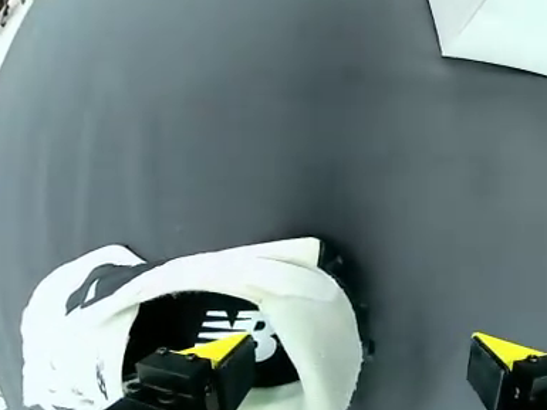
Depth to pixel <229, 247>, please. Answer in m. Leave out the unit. 0.200
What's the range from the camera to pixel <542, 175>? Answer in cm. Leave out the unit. 16.5
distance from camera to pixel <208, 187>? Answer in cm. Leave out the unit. 20.7
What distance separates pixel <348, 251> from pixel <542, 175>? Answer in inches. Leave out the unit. 6.8
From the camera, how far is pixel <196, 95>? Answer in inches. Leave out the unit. 8.6
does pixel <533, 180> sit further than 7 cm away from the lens Yes.
